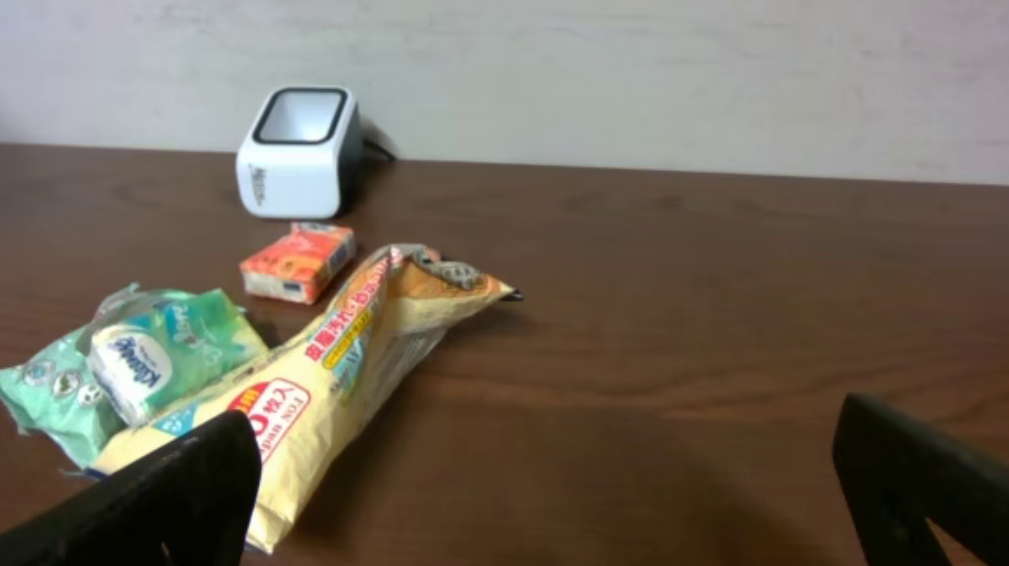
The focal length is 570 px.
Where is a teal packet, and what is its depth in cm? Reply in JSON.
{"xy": [162, 354], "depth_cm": 28.2}
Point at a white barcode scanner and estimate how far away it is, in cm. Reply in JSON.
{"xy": [302, 145], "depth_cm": 47.7}
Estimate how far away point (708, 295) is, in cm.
41.2
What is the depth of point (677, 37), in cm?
53.9
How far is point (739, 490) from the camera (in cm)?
27.5
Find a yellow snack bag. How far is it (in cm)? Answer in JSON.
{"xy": [309, 392], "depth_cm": 23.4}
